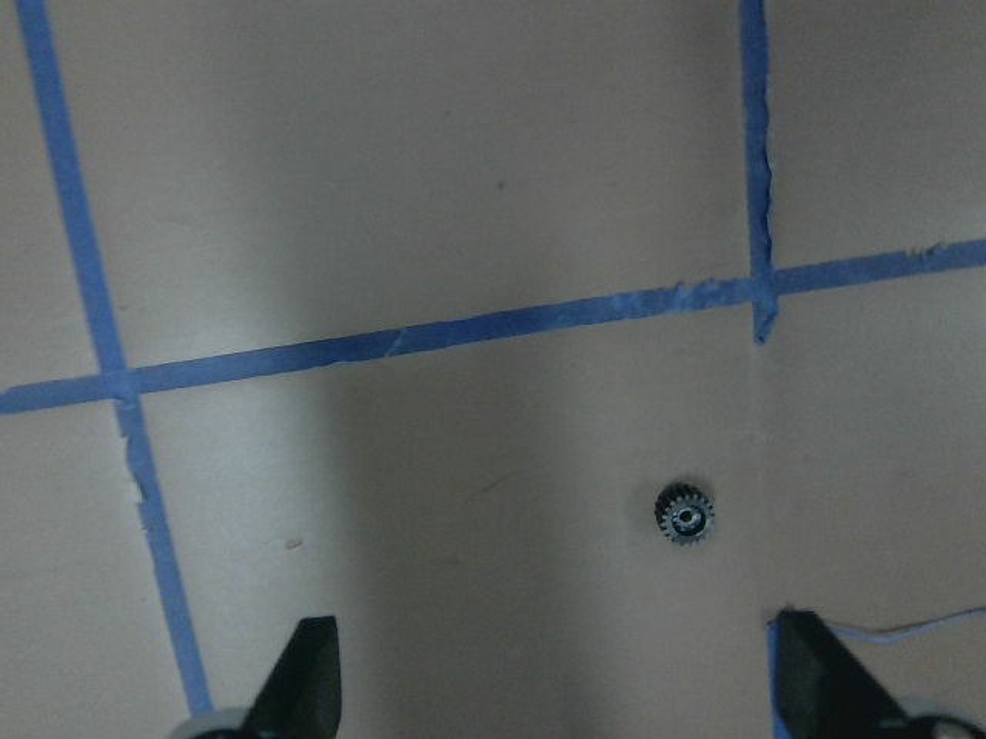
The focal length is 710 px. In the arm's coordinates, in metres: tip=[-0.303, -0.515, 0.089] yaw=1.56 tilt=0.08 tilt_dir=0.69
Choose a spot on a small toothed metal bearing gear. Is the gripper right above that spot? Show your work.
Small toothed metal bearing gear: at (683, 508)
Where the gripper would land: (514, 465)
Offset right in the picture ≈ 0.065 m
Offset up in the picture ≈ -0.018 m
Picture right, in the arm's axes = (cos(yaw), sin(yaw)) = (cos(1.56), sin(1.56)) = (0.011, 1.000)
Picture up, in the arm's axes = (-sin(yaw), cos(yaw)) = (-1.000, 0.011)
Move = offset right · picture right + offset up · picture up = 0.065 · (0.011, 1.000) + (-0.018) · (-1.000, 0.011) = (0.019, 0.065) m
New position = tip + move = (-0.303, -0.515) + (0.019, 0.065) = (-0.284, -0.450) m
Distance to move = √(0.019² + 0.065²) = 0.068 m
Lined up (within 0.02 m)? 0.068 ≥ 0.02, so no
